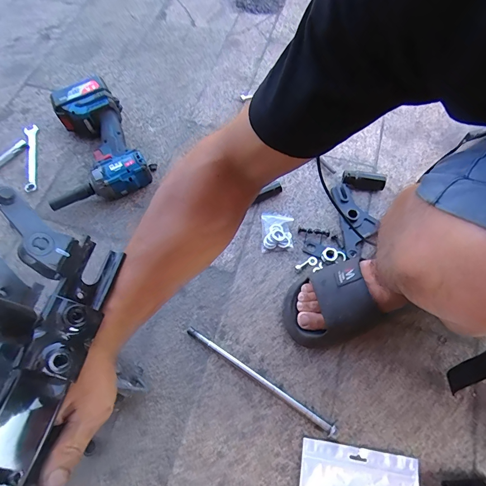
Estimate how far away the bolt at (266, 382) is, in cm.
52.9
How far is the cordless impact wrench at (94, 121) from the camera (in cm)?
67.2
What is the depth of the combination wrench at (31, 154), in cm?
70.9
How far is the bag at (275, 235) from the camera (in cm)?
62.7
